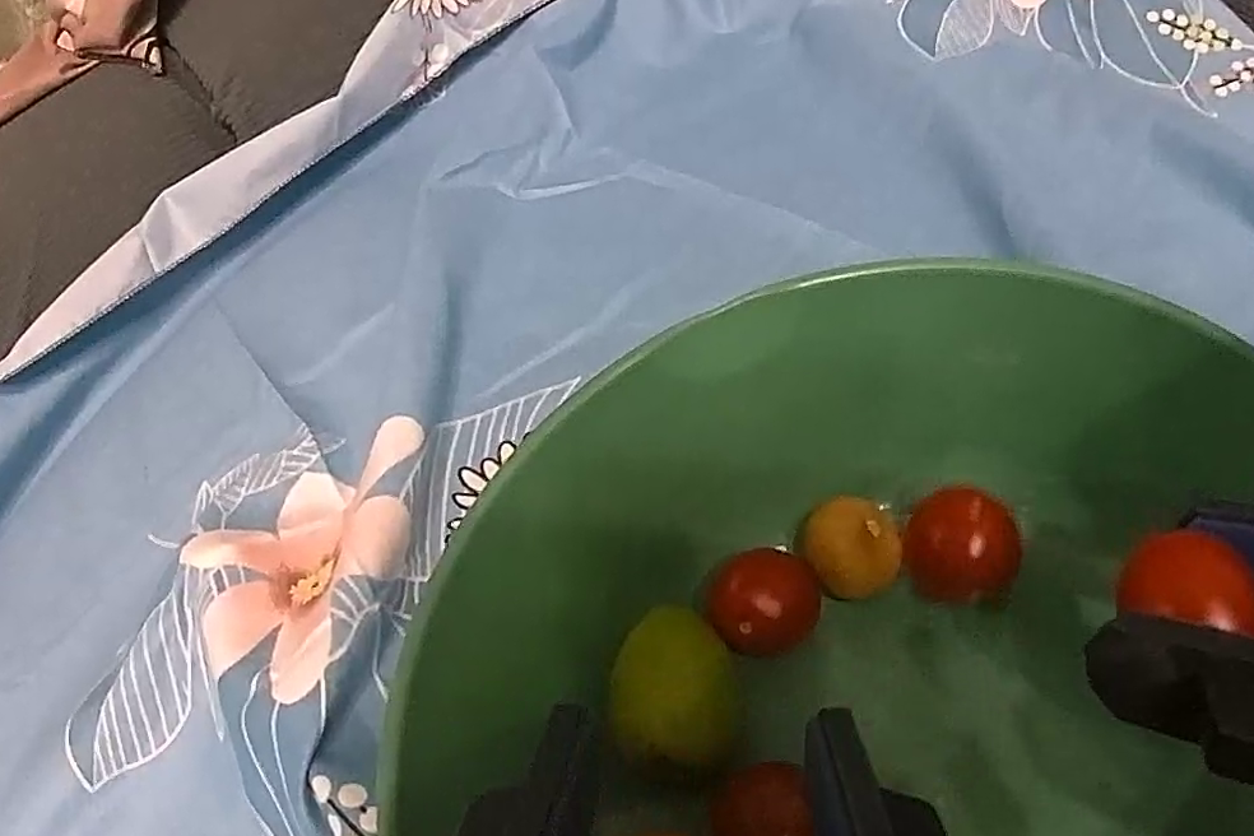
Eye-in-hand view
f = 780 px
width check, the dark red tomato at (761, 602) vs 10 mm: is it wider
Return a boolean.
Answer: true
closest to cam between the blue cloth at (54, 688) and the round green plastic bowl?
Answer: the round green plastic bowl
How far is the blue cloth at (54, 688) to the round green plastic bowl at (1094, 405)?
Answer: roughly 387 mm
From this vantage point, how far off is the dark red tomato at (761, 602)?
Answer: roughly 191 mm
